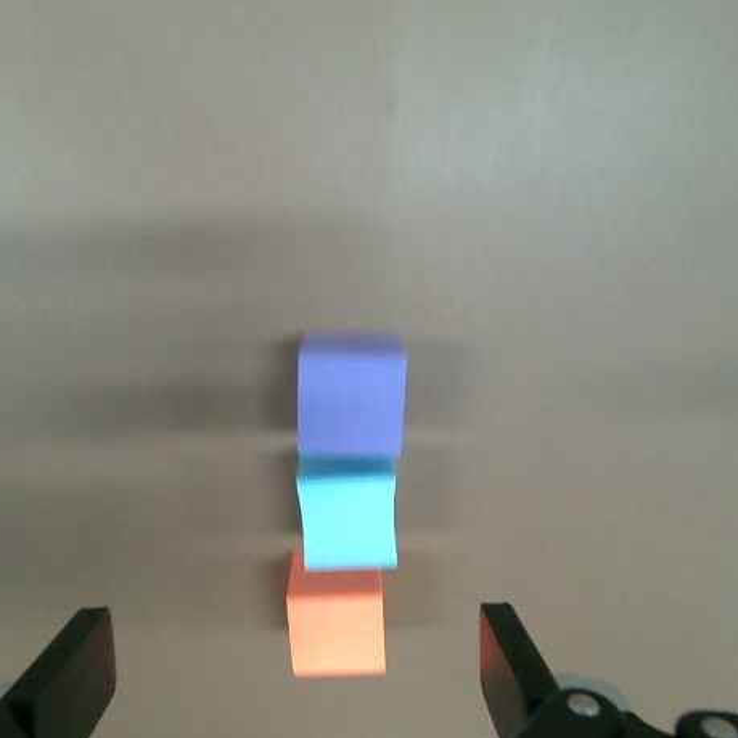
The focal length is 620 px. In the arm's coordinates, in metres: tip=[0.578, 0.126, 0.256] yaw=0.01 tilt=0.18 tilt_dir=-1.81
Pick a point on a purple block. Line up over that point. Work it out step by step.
Purple block: at (352, 396)
Going straight down, the gripper lands at: (331, 392)
Error right in the picture ≈ 0.013 m
Error up in the picture ≈ -0.002 m
Picture right, in the arm's axes = (cos(yaw), sin(yaw)) = (cos(0.01), sin(0.01)) = (1.000, 0.010)
Picture up, in the arm's axes = (-sin(yaw), cos(yaw)) = (-0.010, 1.000)
Move = error right × picture right + error up × picture up = 0.013 × (1.000, 0.010) + (-0.002) × (-0.010, 1.000) = (0.013, -0.002) m
New position = tip + move = (0.578, 0.126) + (0.013, -0.002) = (0.591, 0.124) m
Distance to move = √(0.013² + (-0.002)²) = 0.013 m
Lined up to begin with (within 0.02 m)? 0.013 < 0.02, so yes
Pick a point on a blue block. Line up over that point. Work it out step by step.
Blue block: at (346, 513)
Going straight down, the gripper lands at: (331, 392)
Error right in the picture ≈ 0.008 m
Error up in the picture ≈ -0.077 m
Picture right, in the arm's axes = (cos(yaw), sin(yaw)) = (cos(0.01), sin(0.01)) = (1.000, 0.010)
Picture up, in the arm's axes = (-sin(yaw), cos(yaw)) = (-0.010, 1.000)
Move = error right × picture right + error up × picture up = 0.008 × (1.000, 0.010) + (-0.077) × (-0.010, 1.000) = (0.009, -0.077) m
New position = tip + move = (0.578, 0.126) + (0.009, -0.077) = (0.587, 0.049) m
Distance to move = √(0.009² + (-0.077)²) = 0.078 m
Lined up to begin with (within 0.02 m)? 0.078 ≥ 0.02, so no
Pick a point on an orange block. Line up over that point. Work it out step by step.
Orange block: at (336, 632)
Going straight down, the gripper lands at: (331, 392)
Error right in the picture ≈ 0.001 m
Error up in the picture ≈ -0.164 m
Picture right, in the arm's axes = (cos(yaw), sin(yaw)) = (cos(0.01), sin(0.01)) = (1.000, 0.010)
Picture up, in the arm's axes = (-sin(yaw), cos(yaw)) = (-0.010, 1.000)
Move = error right × picture right + error up × picture up = 0.001 × (1.000, 0.010) + (-0.164) × (-0.010, 1.000) = (0.003, -0.164) m
New position = tip + move = (0.578, 0.126) + (0.003, -0.164) = (0.581, -0.038) m
Distance to move = √(0.003² + (-0.164)²) = 0.164 m
Lined up to begin with (within 0.02 m)? 0.164 ≥ 0.02, so no
